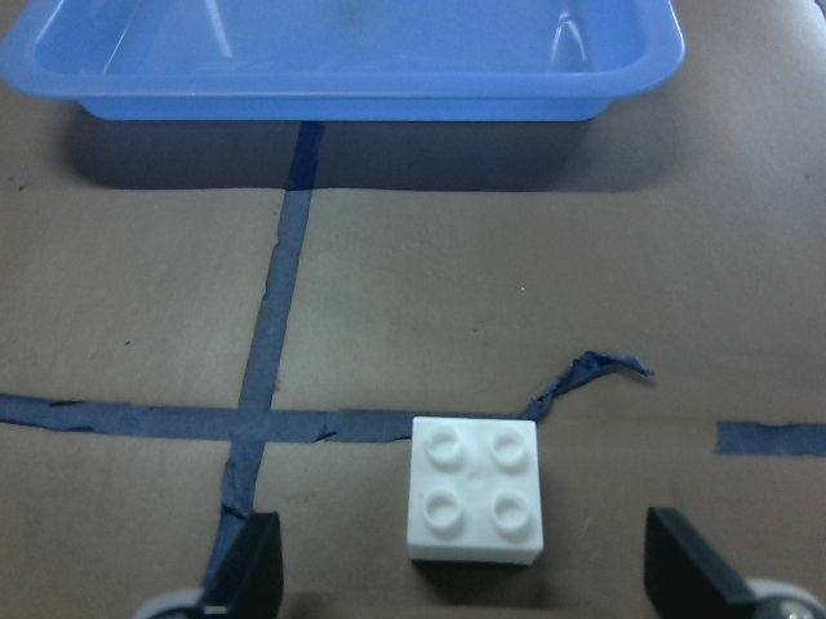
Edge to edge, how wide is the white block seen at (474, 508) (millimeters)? 31 mm
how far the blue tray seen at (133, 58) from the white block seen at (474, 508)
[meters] 0.255 m
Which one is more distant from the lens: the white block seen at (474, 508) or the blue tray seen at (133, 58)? the blue tray
